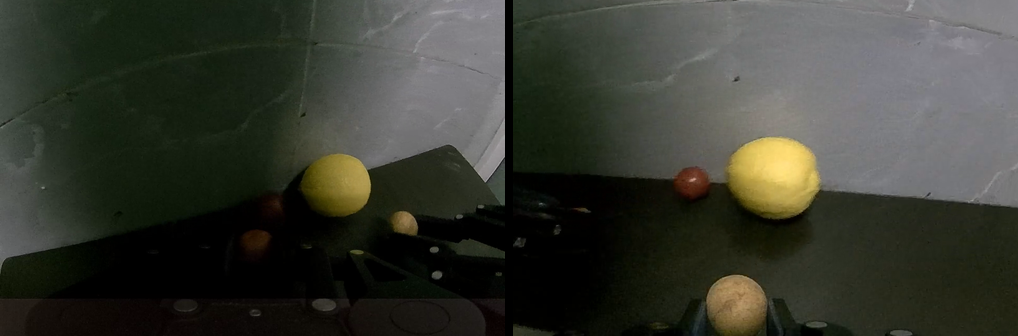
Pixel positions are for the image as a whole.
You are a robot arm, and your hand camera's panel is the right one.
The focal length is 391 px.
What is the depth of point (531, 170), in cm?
29.5
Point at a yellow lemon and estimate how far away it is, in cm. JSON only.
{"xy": [772, 178], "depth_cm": 21.5}
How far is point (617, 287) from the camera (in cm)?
21.8
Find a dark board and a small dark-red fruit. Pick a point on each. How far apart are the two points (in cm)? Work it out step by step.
Dark board: pixel (916, 260), depth ~ 22.6 cm
Small dark-red fruit: pixel (691, 183), depth ~ 25.7 cm
Offset across the image ~ 15.1 cm
Depth offset = 25.7 - 22.6 = 3.1 cm
Distance = sqrt(offset across the image**2 + depth offset**2) = sqrt(15.1**2 + 3.1**2) = 15.4 cm
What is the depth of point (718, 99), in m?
0.240
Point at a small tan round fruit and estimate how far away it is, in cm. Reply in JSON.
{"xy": [736, 306], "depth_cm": 12.6}
